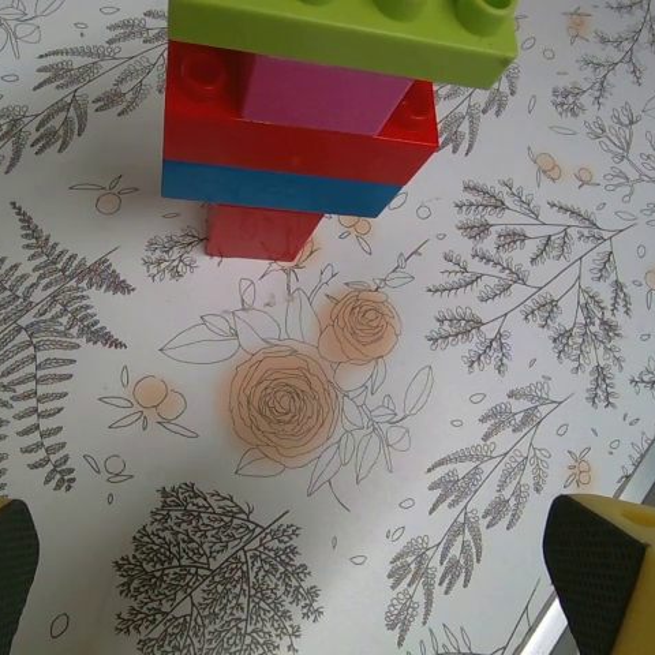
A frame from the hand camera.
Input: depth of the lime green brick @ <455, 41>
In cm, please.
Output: It's 9.4 cm away.
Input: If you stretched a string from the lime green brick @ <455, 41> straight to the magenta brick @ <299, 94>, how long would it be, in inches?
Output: It's about 1.2 in.
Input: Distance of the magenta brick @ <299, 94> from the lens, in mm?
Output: I'd estimate 106 mm.
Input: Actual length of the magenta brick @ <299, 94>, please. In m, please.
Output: Around 0.032 m long.
